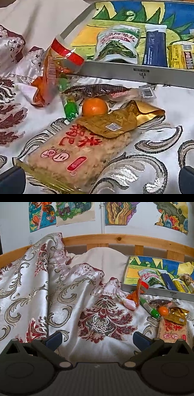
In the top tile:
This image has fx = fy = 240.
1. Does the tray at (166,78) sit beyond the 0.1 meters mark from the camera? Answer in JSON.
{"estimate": true}
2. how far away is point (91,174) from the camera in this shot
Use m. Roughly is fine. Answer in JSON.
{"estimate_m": 0.19}
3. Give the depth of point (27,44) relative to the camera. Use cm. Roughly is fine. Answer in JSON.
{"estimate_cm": 49}
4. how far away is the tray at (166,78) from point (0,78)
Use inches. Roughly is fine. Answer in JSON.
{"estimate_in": 11}
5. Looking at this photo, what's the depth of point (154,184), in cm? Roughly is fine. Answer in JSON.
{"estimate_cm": 18}
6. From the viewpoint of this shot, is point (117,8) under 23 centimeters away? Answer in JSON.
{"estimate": false}
